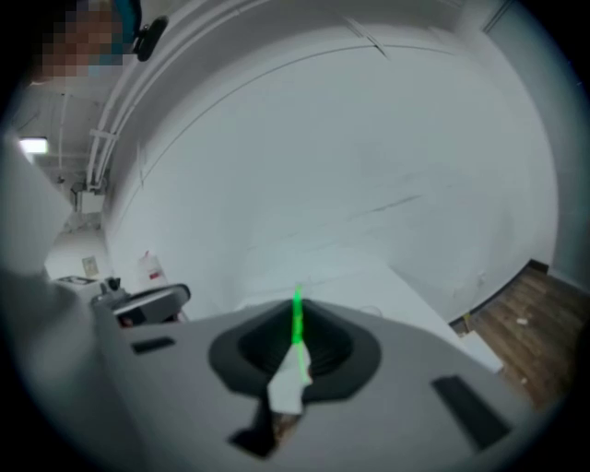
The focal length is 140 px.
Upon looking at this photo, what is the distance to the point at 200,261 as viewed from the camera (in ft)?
3.058

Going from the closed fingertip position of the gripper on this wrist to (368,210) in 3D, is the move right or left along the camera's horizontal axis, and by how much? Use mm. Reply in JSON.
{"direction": "right", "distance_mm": 366}

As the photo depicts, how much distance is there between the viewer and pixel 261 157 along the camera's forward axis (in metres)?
0.716

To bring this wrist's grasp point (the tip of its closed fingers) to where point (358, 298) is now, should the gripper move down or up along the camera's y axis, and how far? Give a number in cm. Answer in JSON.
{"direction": "down", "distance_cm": 22.8}

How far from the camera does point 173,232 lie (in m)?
0.964

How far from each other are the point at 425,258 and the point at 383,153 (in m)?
0.619

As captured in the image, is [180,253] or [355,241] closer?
[355,241]

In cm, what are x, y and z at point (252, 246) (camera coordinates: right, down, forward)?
(-26.9, 8.8, 81.4)

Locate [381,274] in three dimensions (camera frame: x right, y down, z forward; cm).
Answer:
(42.5, 21.4, 62.4)

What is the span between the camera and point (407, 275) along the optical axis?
2.125 feet

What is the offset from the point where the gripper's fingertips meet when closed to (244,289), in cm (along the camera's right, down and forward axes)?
(-35.0, 34.6, 77.7)

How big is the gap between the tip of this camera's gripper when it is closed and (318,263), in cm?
66.4

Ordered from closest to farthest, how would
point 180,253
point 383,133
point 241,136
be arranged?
point 383,133 → point 241,136 → point 180,253

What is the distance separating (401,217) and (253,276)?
0.923 metres

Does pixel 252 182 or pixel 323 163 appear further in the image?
pixel 252 182

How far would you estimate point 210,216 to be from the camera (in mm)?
845

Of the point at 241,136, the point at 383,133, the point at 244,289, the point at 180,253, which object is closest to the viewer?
the point at 383,133

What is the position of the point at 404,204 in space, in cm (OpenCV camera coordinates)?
(55.0, -14.2, 60.3)

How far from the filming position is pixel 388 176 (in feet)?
1.971

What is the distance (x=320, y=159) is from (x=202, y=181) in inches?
30.96

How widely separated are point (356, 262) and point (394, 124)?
77.7 centimetres

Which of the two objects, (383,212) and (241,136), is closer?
(383,212)

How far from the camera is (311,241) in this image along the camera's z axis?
2.421 feet

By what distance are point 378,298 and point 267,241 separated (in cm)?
61.7

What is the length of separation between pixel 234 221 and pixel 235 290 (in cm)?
49.4

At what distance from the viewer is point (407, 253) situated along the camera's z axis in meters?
0.636

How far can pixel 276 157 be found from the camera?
0.701m
